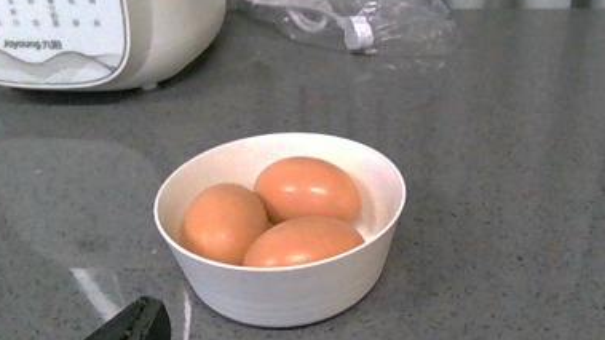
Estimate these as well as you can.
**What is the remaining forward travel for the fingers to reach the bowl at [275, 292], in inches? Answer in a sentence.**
Along the gripper's pointing direction, the bowl at [275, 292] lies ahead of the fingertips by 4.9 inches.

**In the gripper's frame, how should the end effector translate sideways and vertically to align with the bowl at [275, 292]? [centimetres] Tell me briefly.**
Go 4.5 centimetres left and 10.4 centimetres down.

